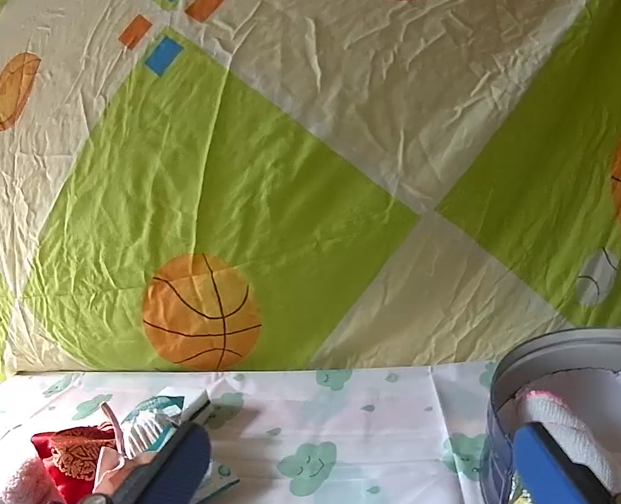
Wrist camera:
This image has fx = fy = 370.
### Can you estimate how far the spot at pixel 355,46 is from the tabletop seen at 347,486 (centimetres)?
37.9 cm

### Can you see whether the tabletop seen at 347,486 or the spot at pixel 139,503 is farther from the camera?
the tabletop seen at 347,486

### Quick one: the spot at pixel 64,250 nearer the lens than the spot at pixel 112,480? Return a boolean.
false

### I'm trying to figure out how much farther back the spot at pixel 265,64 is than the spot at pixel 59,445. Any idea (centimetres)?
11.8 cm

### how far between the spot at pixel 292,439 and the spot at pixel 64,250
(in centimetres)
36.3 cm

### Estimate the distance between the camera and the spot at pixel 292,439. (in centimetres)
28.1 cm

### Let me know the depth of the spot at pixel 355,46. (in centimetres)
31.8 cm

